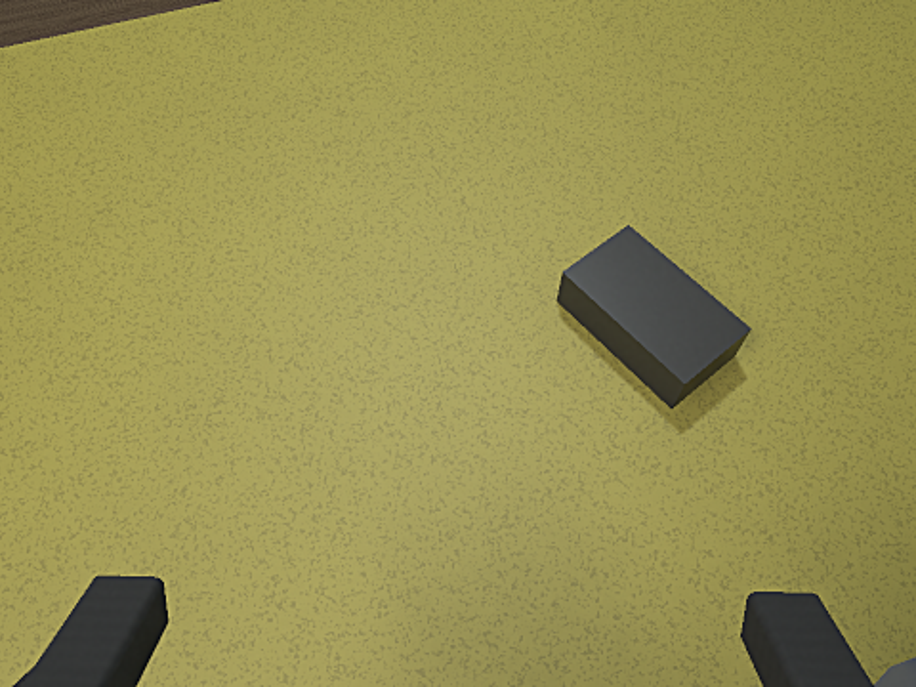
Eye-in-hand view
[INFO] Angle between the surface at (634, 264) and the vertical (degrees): 90°
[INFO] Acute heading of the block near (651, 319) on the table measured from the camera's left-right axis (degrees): 50°
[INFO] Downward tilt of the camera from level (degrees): 60°
